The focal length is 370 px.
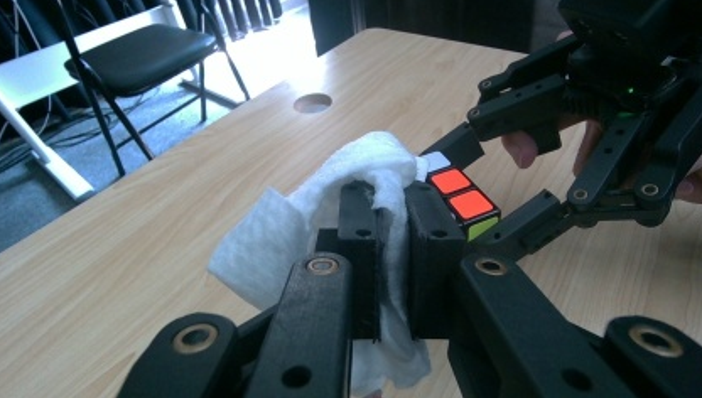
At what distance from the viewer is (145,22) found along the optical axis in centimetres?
174.2

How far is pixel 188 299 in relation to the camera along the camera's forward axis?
0.917 feet

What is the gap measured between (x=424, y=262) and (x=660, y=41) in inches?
5.79

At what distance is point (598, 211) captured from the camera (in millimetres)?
149

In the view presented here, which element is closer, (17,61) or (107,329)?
(107,329)

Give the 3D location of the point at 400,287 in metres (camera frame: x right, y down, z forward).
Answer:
(0.012, 0.021, 0.088)

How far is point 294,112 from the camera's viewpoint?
459mm

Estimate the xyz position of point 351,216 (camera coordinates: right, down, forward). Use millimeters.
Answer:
(0, 4, 85)

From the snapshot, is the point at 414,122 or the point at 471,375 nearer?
the point at 471,375

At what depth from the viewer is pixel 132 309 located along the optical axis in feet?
0.908

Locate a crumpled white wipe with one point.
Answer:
(331,204)

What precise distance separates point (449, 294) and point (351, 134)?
0.348 meters

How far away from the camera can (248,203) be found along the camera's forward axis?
349 mm

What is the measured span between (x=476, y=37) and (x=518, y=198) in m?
1.151

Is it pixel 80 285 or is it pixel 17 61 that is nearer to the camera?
pixel 80 285

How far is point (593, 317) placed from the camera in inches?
9.50

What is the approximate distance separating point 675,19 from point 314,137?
1.056 ft

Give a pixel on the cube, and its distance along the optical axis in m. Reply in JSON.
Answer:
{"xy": [461, 201], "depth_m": 0.167}

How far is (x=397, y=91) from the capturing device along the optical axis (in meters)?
0.471
